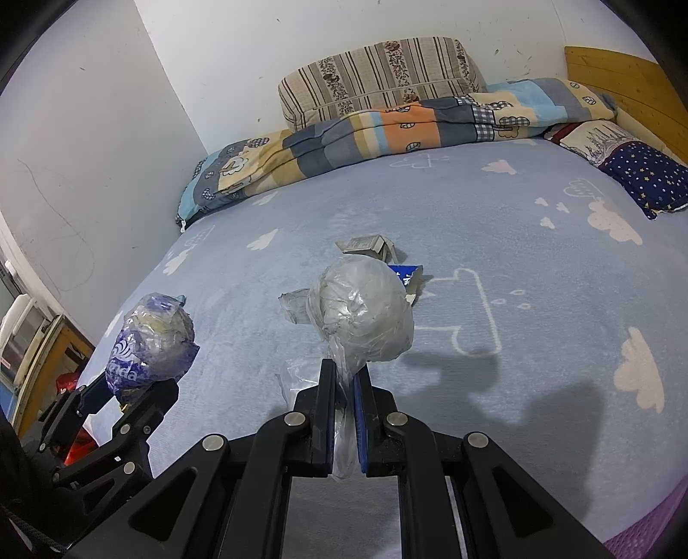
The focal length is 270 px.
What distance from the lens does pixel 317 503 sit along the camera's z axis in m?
0.18

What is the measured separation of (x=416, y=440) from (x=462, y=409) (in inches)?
6.58

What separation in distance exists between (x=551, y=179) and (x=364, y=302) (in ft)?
1.93

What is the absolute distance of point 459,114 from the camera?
22.80 inches

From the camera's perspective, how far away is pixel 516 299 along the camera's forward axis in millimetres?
248

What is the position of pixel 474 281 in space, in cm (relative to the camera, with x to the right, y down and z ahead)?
(16.3, -1.9, 28.9)

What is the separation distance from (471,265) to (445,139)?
1.853 ft

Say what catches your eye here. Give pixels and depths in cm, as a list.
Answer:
- blue carton (406, 273): 29.1 cm
- grey flattened box (366, 246): 34.1 cm

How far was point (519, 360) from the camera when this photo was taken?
0.665 feet

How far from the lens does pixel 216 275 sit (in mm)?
532

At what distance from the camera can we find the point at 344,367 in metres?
0.11

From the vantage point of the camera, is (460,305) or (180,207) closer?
(460,305)

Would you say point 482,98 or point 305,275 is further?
point 482,98

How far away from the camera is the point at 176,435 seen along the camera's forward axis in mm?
264

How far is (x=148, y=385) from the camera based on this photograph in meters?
0.11

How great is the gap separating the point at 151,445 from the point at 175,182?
1.10 metres

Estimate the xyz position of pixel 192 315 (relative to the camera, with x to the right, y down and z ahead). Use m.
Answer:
(-0.285, 0.036, 0.454)

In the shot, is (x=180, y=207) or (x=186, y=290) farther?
(x=180, y=207)
